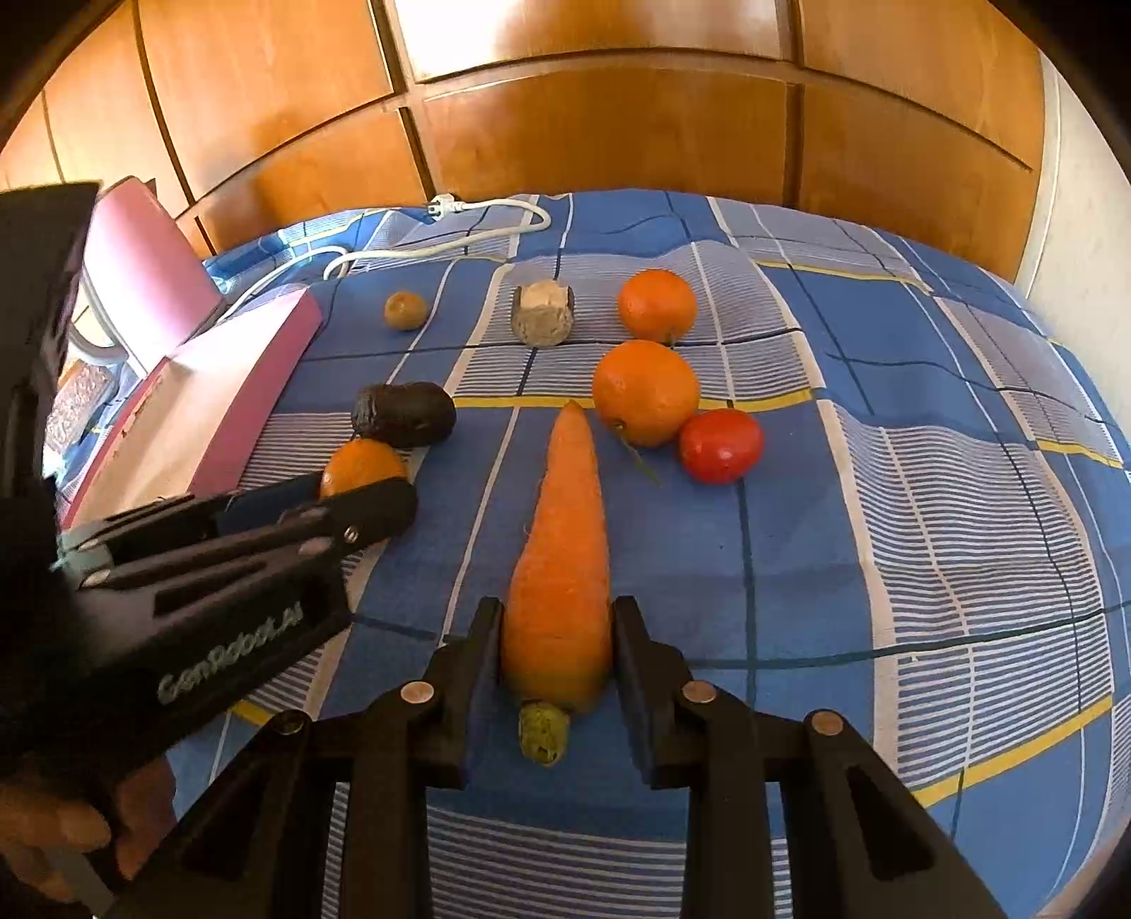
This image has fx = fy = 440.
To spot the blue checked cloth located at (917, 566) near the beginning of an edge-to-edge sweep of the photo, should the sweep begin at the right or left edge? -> right
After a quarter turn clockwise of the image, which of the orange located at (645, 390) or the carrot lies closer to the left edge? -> the carrot
